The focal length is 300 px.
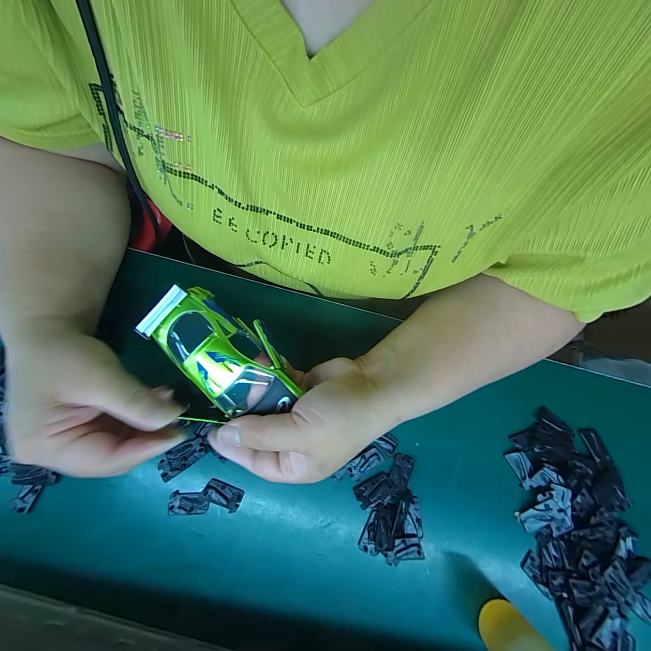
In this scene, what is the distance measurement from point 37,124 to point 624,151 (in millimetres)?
351

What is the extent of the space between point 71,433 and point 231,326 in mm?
114

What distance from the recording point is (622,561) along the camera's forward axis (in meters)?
0.250

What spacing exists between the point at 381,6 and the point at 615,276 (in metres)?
0.212

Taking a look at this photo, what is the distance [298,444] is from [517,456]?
0.704 feet

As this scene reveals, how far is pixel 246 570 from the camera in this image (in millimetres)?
249

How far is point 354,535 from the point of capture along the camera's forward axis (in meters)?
0.257

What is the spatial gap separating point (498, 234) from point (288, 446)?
7.51 inches

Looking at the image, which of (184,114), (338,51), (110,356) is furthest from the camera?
(110,356)

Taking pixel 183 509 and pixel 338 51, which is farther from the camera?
pixel 183 509

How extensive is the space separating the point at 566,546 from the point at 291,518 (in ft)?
0.778

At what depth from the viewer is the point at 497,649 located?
0.719ft

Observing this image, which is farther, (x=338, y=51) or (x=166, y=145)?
(x=166, y=145)

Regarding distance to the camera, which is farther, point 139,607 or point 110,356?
point 139,607

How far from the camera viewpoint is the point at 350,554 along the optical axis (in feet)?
0.835

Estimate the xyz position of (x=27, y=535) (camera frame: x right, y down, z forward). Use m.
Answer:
(-0.246, 0.173, 0.246)

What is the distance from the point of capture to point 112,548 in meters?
0.251

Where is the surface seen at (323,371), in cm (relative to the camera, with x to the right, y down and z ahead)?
(-0.2, 3.6, 23.7)

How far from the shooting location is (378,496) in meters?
0.259

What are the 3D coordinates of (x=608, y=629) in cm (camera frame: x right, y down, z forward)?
(22.9, 24.7, 24.1)

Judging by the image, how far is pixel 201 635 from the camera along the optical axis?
0.762ft

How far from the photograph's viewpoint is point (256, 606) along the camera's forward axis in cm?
24.1

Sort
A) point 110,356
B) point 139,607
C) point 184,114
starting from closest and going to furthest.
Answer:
1. point 184,114
2. point 110,356
3. point 139,607
